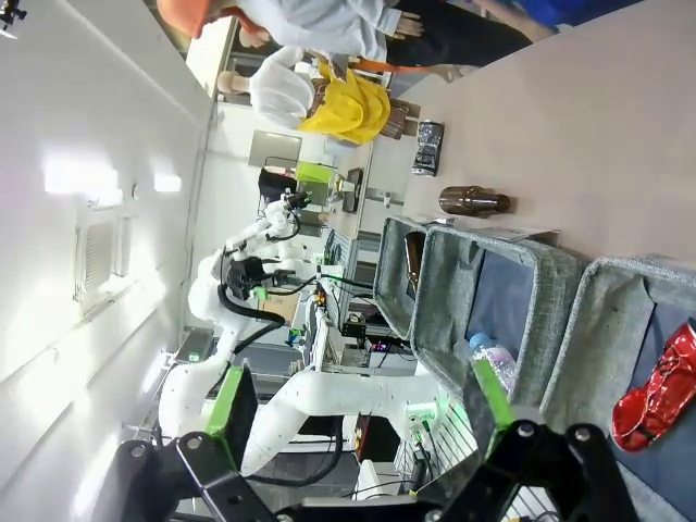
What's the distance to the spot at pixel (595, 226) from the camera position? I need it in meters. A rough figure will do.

The depth is 0.40 m.

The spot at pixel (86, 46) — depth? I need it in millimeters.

1899 mm from the camera.

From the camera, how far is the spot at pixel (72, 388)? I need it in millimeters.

The depth is 2402 mm.

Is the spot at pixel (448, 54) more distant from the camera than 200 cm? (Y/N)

N.

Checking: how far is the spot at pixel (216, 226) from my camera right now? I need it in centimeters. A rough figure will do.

About 581 cm from the camera.

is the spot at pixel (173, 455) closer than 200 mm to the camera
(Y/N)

Y.

